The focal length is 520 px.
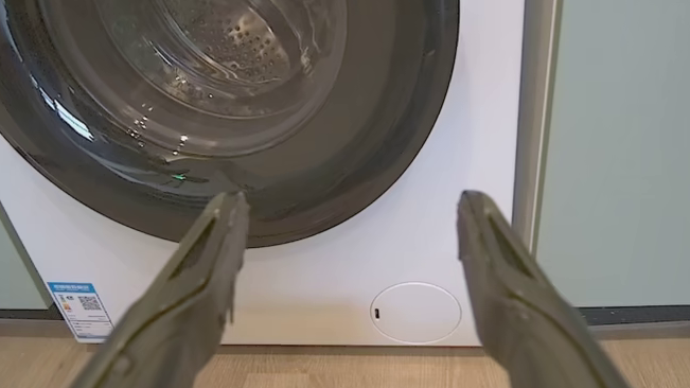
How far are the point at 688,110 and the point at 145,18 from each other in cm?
55.2

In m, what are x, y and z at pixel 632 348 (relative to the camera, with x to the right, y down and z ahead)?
(0.380, 0.203, 0.719)

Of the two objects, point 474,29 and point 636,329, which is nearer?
point 474,29

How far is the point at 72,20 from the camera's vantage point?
0.499m

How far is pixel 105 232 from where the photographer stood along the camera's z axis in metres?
0.647

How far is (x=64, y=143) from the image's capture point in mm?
553

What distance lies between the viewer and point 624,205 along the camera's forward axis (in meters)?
0.582

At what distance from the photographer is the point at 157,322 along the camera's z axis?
3.26 inches

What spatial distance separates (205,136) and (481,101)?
292 millimetres

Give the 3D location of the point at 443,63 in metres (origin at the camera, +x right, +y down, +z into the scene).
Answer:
(0.085, -0.114, 0.444)

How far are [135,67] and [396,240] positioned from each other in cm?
34.3

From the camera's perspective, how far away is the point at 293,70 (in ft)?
1.686

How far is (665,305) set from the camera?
2.186 ft

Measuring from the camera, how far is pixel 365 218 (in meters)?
0.596

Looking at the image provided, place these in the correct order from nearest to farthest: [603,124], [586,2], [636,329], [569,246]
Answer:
[586,2]
[603,124]
[569,246]
[636,329]

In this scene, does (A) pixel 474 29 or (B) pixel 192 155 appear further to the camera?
(B) pixel 192 155

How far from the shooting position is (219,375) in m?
0.750

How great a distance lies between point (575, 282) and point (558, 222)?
99 mm

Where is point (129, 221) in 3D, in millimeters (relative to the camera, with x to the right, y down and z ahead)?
(-240, 29, 588)

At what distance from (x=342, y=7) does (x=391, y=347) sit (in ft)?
1.595

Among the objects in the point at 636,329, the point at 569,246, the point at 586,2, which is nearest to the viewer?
the point at 586,2

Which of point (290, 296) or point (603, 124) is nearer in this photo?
point (603, 124)

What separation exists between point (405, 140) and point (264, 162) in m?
0.155
